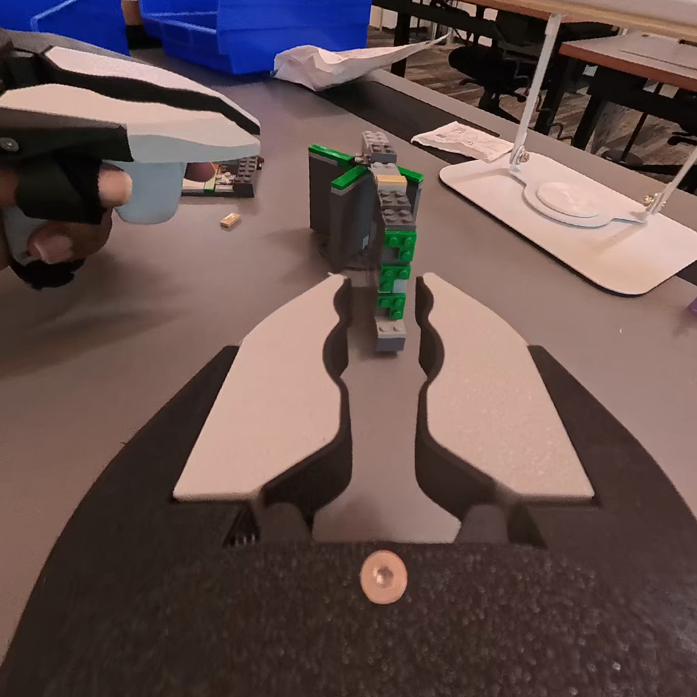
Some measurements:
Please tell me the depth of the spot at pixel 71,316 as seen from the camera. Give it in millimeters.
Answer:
236 mm from the camera.
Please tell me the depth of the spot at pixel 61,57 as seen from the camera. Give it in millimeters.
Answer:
171 mm from the camera.
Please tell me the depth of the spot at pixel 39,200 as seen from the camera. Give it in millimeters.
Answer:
161 mm from the camera.
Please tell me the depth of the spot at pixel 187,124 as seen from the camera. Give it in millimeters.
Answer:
162 mm from the camera.
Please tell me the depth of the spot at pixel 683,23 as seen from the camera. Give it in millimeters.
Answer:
212 mm from the camera.
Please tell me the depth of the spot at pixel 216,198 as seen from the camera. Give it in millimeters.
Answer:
329 mm from the camera.
